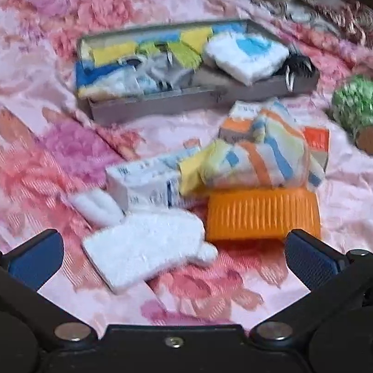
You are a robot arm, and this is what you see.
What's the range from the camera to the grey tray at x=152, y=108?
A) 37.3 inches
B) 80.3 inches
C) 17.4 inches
C
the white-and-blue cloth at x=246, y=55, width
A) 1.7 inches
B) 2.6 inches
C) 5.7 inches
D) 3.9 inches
D
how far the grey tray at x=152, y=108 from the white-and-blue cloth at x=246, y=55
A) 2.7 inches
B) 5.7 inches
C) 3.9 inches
B
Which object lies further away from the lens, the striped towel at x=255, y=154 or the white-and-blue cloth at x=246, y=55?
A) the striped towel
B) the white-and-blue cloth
B
